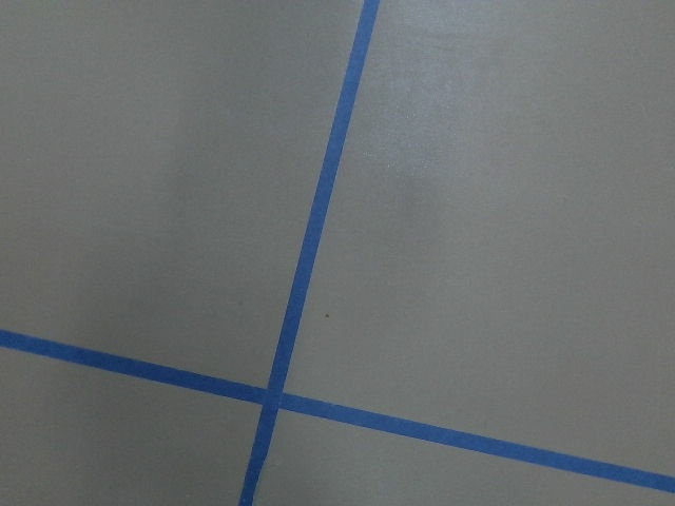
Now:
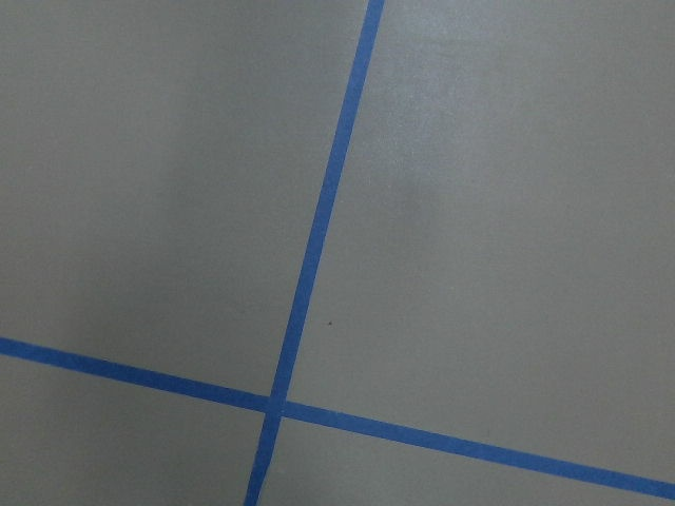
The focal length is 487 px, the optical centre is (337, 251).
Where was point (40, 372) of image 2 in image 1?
[39, 364]
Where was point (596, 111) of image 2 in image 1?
[593, 104]
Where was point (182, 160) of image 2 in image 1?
[180, 153]
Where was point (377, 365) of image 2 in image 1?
[373, 357]
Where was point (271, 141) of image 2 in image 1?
[268, 134]
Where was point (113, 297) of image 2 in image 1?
[111, 290]
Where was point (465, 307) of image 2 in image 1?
[462, 299]
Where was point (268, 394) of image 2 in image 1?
[265, 386]
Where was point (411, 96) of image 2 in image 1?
[408, 89]
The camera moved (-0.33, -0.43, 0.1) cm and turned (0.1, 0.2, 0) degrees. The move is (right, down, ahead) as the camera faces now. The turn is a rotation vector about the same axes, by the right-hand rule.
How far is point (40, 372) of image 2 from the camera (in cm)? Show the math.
In image 1: (39, 364)
Lens distortion: small
With the camera's turn undone = (39, 364) rotated by (-0.1, -0.2, 0) degrees = (37, 365)
Parallax in y = 365 - 372 = -7 px, too small to triangulate
Depth by eye: about 29.4 cm
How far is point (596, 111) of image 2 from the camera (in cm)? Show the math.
In image 1: (593, 104)
Lens distortion: small
With the camera's turn undone = (593, 104) rotated by (-0.1, -0.2, 0) degrees = (591, 105)
Parallax in y = 105 - 111 = -6 px, too small to triangulate
Depth by eye: about 32.6 cm
